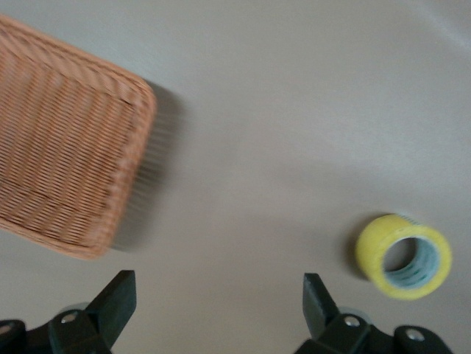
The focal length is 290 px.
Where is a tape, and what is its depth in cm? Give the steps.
Position in the image: (409, 283)
Endpoints: (385, 293), (419, 223)
Size in pixels = √((419 - 385)² + (293 - 223)²) = 78 px
Actual size ≈ 10.6 cm
Depth = focal length × actual size / size in pixels = 290 × 10.6 / 78 = 39.4 cm
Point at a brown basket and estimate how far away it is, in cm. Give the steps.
Position in the image: (77, 113)
Endpoints: (20, 235), (82, 52)
Size in pixels = √((82 - 20)² + (235 - 52)²) = 193 px
Actual size ≈ 24.6 cm
Depth = focal length × actual size / size in pixels = 290 × 24.6 / 193 = 37.0 cm
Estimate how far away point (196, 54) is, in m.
0.38
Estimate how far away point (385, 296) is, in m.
0.44
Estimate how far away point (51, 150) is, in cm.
40.0
